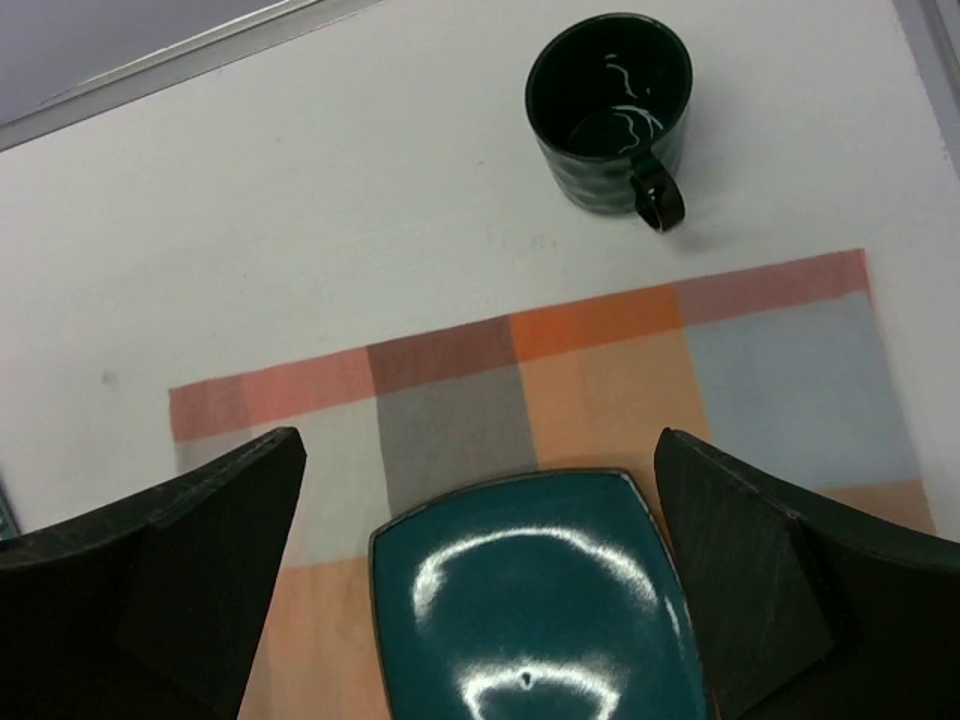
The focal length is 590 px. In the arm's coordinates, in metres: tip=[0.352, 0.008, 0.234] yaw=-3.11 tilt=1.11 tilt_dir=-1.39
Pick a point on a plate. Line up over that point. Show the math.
Plate: at (527, 599)
Going straight down, the gripper lands at: (583, 471)
Error right in the image: about -0.034 m
Error up in the image: about -0.072 m
Image right, in the arm's axes = (cos(yaw), sin(yaw)) = (cos(-3.11), sin(-3.11)) = (-1.000, -0.032)
Image up, in the arm's axes = (-sin(yaw), cos(yaw)) = (0.032, -1.000)
Move = error right * image right + error up * image up = -0.034 * (-1.000, -0.032) + (-0.072) * (0.032, -1.000) = (0.032, 0.073) m
Goal = tip + move = (0.352, 0.008) + (0.032, 0.073) = (0.384, 0.081) m
Distance to move = sqrt(0.032^2 + 0.073^2) = 0.080 m
Lined up already (within 0.02 m)? 0.080 >= 0.02, so no
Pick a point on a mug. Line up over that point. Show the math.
Mug: at (608, 105)
Going straight down, the gripper lands at: (583, 471)
Error right in the image: about 0.026 m
Error up in the image: about 0.234 m
Image right, in the arm's axes = (cos(yaw), sin(yaw)) = (cos(-3.11), sin(-3.11)) = (-1.000, -0.032)
Image up, in the arm's axes = (-sin(yaw), cos(yaw)) = (0.032, -1.000)
Move = error right * image right + error up * image up = 0.026 * (-1.000, -0.032) + 0.234 * (0.032, -1.000) = (-0.019, -0.235) m
Goal = tip + move = (0.352, 0.008) + (-0.019, -0.235) = (0.333, -0.227) m
Distance to move = sqrt((-0.019)^2 + (-0.235)^2) = 0.236 m
Lined up already (within 0.02 m)? 0.236 >= 0.02, so no
